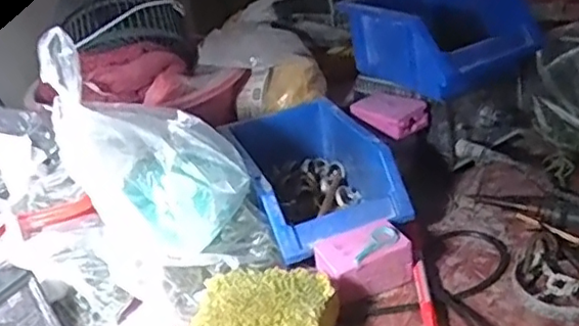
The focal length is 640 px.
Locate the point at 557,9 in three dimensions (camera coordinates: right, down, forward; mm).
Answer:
(319, -183, 761)

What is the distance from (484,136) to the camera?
0.651 metres

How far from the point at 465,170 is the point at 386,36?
158 millimetres

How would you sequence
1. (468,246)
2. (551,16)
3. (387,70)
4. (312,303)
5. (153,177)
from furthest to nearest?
(551,16) → (387,70) → (468,246) → (153,177) → (312,303)

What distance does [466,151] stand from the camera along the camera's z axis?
0.623 m

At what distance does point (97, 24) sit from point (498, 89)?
0.438 metres

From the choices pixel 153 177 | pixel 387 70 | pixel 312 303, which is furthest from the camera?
pixel 387 70

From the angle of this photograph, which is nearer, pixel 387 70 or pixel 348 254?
pixel 348 254

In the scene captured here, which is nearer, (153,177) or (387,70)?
(153,177)

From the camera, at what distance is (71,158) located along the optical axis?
47.3cm

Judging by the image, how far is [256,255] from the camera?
1.682 feet

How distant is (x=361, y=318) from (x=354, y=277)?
0.032 m

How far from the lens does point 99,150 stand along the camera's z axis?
18.90 inches

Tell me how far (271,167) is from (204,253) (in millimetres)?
188

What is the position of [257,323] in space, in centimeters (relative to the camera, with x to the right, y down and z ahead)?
(-2.2, 10.8, 43.1)

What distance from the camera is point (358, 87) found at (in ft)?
2.324

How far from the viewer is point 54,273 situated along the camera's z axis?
0.502 metres

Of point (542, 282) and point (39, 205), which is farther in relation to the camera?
point (39, 205)

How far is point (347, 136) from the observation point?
0.618 metres

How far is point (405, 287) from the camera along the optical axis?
1.674ft

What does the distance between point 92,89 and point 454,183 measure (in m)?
0.397

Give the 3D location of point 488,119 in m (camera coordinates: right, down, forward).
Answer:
(0.198, -0.044, 0.635)
